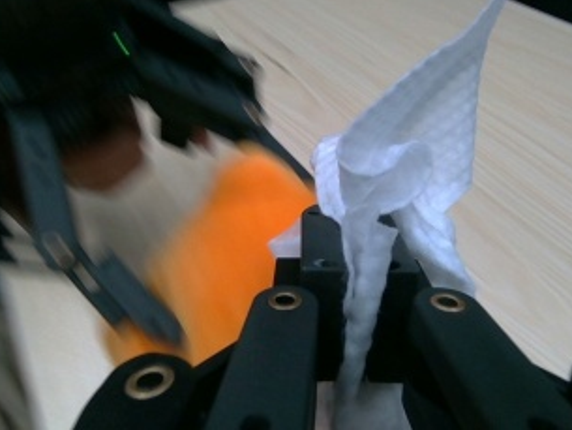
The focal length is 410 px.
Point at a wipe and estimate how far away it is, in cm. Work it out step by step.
Position in the image: (394, 166)
Endpoints: (316, 182), (458, 198)
Apparent size = √((458 - 316)² + (198 - 182)²) = 143 px
Actual size ≈ 3.5 cm
Depth = focal length · actual size / apparent size = 410 · 3.5 / 143 = 10.0 cm
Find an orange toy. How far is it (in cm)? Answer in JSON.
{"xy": [212, 267], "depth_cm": 11.6}
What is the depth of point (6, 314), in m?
0.31
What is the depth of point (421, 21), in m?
0.47
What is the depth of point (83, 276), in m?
0.12
